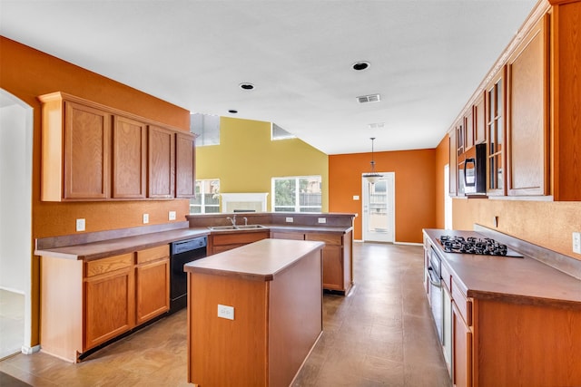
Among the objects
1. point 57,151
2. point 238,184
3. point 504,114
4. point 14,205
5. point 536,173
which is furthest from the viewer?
point 238,184

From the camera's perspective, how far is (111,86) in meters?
3.04

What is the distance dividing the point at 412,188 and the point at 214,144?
6294 mm

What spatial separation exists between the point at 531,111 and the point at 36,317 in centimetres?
393

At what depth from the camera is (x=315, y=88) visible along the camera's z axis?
312 cm

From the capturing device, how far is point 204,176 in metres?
9.52

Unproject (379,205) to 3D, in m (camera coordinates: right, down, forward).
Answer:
(2.39, 0.32, 7.57)

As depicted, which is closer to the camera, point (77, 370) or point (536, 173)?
point (536, 173)

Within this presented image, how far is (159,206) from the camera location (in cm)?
363

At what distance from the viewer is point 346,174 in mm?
7824

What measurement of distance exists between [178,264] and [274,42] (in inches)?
97.9

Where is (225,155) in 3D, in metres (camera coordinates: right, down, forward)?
(-2.13, -1.25, 9.21)

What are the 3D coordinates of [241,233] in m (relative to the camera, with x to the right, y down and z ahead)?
(-0.68, 0.56, 3.91)

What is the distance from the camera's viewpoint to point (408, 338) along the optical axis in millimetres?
2643

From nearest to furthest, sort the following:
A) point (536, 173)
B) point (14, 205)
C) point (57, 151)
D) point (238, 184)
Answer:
point (536, 173) < point (57, 151) < point (14, 205) < point (238, 184)

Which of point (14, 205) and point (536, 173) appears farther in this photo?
point (14, 205)

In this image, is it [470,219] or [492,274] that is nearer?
[492,274]

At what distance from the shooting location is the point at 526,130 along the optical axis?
5.27 feet

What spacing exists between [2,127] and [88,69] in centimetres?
160

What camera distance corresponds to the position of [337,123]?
4.66 metres

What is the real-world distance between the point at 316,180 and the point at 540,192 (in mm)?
6772

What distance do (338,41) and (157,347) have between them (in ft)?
9.82

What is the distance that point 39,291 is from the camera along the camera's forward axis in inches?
95.2
